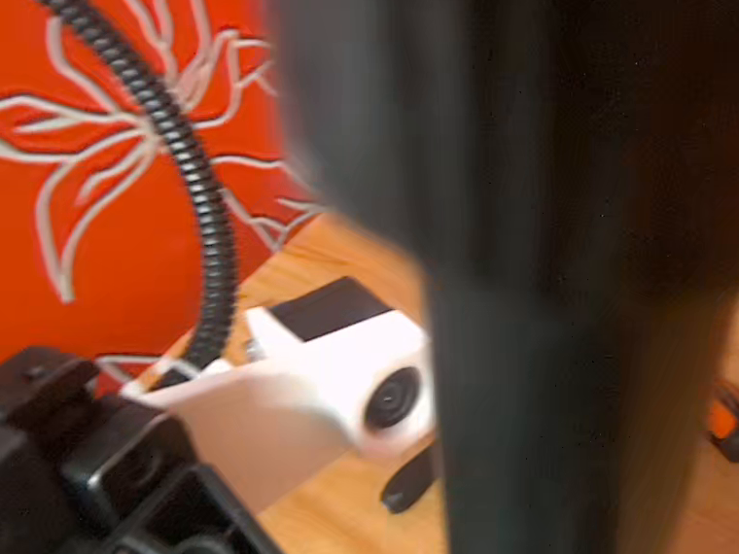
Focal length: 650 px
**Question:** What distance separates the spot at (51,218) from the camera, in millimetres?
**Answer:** It's 662 mm away.

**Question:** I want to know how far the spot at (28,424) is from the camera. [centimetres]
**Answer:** 13.7 cm from the camera.

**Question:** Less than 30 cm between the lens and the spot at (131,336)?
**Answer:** no

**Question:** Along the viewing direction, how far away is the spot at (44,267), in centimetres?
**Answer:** Somewhere near 66.8 cm.

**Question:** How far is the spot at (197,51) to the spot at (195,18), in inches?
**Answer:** Around 1.0 in, point to point.

